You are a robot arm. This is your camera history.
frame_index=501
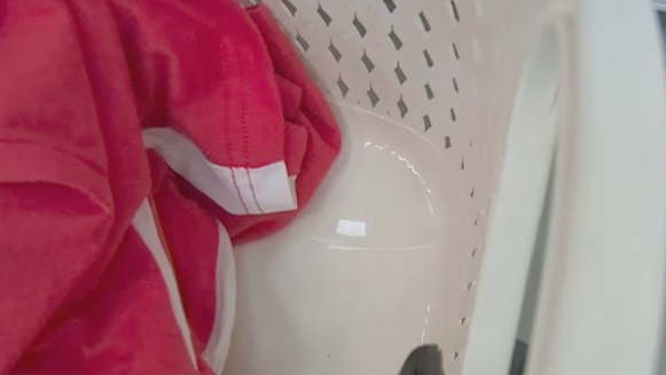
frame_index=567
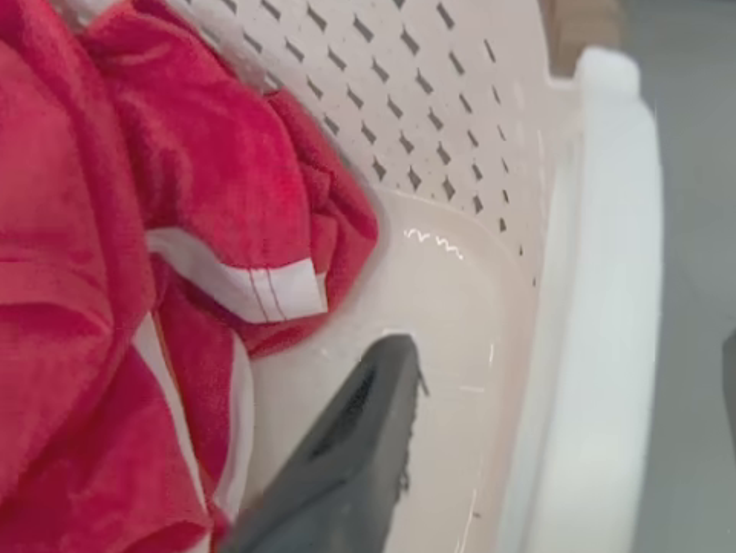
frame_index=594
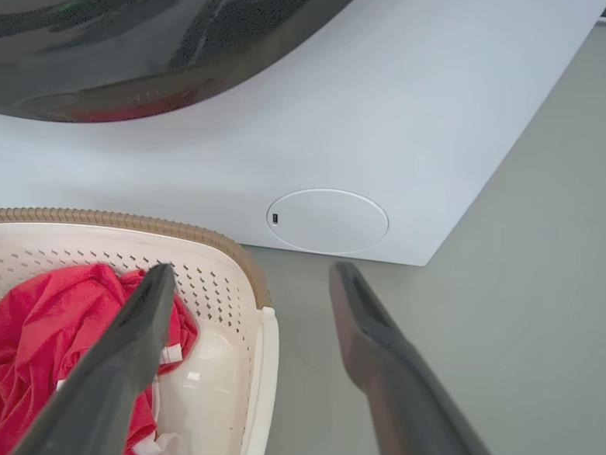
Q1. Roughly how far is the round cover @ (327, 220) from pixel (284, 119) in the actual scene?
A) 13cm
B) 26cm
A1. A

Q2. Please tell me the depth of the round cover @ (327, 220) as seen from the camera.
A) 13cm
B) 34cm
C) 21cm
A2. B

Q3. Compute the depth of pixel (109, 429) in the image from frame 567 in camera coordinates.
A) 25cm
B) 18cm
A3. B

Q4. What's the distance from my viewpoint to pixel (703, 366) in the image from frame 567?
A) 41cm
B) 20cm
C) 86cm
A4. B

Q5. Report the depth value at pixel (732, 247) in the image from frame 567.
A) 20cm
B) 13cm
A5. A

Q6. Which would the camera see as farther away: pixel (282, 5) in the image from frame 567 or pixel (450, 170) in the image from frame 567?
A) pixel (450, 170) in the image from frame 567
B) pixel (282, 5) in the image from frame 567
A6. A

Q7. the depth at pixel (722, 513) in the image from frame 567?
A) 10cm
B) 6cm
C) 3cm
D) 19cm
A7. D

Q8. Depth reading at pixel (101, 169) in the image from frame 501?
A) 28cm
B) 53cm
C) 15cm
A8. C

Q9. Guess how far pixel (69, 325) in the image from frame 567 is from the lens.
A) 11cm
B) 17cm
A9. B

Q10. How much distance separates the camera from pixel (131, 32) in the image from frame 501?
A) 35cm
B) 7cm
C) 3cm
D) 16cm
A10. D

